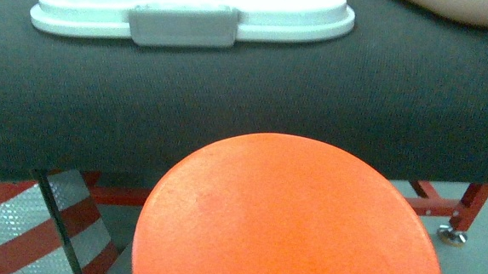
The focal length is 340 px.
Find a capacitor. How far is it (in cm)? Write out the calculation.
Position in the image: (286, 239)
Edges: (134, 232), (426, 232)
Span in pixels = 426 - 134 = 292 px
Physical span ≈ 5.5 cm
Distance = focal length × physical span / span in pixels = 340 × 5.5 / 292 = 6.4 cm
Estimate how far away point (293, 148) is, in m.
0.069
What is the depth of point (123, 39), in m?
0.223
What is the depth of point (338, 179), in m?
0.065
